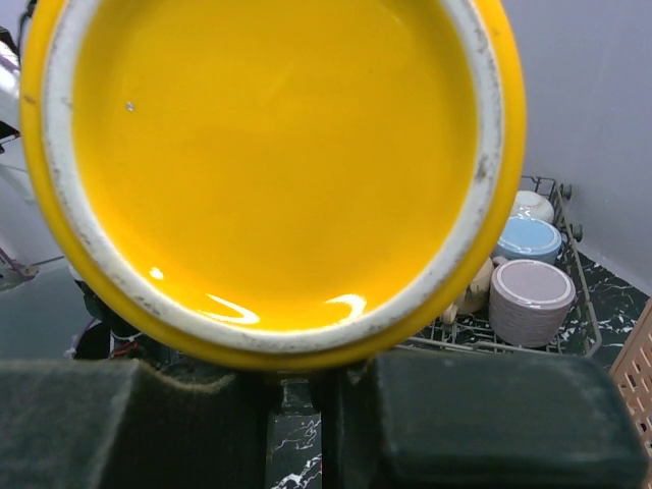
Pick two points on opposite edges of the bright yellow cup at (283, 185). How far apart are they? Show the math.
Actual size ≈ 8.3 cm
Opposite edges: (35, 185), (517, 185)
Apparent size = 517 - 35 = 482 px
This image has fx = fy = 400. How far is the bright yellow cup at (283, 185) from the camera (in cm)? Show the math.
Distance from the camera = focal length * actual size / apparent size = 400 * 8.3 / 482 = 6.9 cm
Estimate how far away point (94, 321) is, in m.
0.692
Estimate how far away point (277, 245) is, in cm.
7.4
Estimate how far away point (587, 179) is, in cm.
69.0
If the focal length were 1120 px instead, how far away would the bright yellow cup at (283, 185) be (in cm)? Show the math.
Distance from the camera = focal length * actual size / apparent size = 1120 * 8.3 / 482 = 19.3 cm
